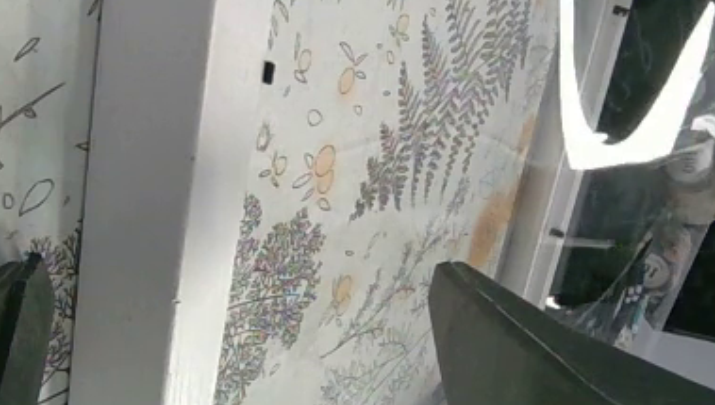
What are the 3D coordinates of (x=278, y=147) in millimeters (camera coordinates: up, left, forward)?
(14, 21, 212)

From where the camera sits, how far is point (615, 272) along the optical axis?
0.53 metres

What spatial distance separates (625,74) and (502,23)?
172mm

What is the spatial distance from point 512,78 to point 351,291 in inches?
5.55

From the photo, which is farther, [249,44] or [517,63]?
[517,63]

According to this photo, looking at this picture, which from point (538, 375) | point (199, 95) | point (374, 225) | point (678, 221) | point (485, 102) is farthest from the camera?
point (678, 221)

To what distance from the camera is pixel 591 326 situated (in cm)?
54.6

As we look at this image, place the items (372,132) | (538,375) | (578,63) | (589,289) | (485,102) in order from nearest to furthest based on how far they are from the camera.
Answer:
(538,375), (372,132), (485,102), (578,63), (589,289)

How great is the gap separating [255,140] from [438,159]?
0.440ft

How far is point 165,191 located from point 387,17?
0.402 feet

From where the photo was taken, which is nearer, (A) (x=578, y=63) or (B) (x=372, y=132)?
(B) (x=372, y=132)

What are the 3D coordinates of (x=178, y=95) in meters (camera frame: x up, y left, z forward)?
(0.019, 0.031, 0.137)

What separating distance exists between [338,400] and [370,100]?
0.12 meters

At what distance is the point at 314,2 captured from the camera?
0.21 metres

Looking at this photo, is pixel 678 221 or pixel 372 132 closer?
pixel 372 132

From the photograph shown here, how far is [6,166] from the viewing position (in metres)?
0.13

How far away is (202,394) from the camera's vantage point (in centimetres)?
16.5

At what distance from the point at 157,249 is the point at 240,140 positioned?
25mm

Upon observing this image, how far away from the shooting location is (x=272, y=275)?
9.13 inches

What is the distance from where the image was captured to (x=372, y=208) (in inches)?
11.07

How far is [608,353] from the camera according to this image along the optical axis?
4.04 inches

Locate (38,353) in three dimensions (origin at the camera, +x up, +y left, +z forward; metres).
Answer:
(-0.027, 0.056, 0.138)

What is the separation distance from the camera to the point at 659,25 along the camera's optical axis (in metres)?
0.47
